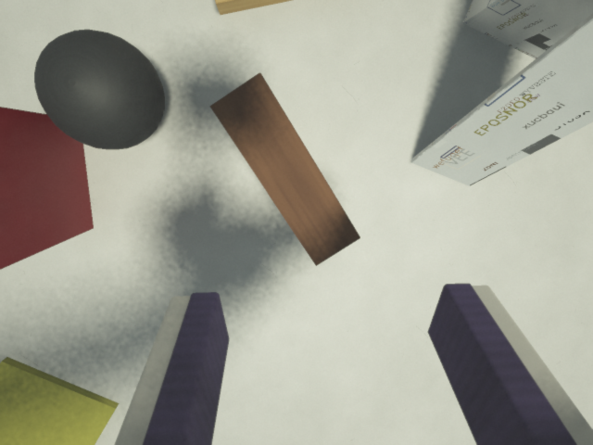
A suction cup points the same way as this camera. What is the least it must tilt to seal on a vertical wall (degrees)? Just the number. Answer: 76
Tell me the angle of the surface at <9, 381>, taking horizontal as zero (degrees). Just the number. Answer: 0
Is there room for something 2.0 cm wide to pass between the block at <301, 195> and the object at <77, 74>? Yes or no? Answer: yes
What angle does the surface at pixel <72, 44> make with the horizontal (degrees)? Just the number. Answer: 36
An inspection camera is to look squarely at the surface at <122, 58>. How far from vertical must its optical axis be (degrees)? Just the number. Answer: 51
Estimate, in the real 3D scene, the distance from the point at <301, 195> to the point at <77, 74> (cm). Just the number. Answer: 12.8
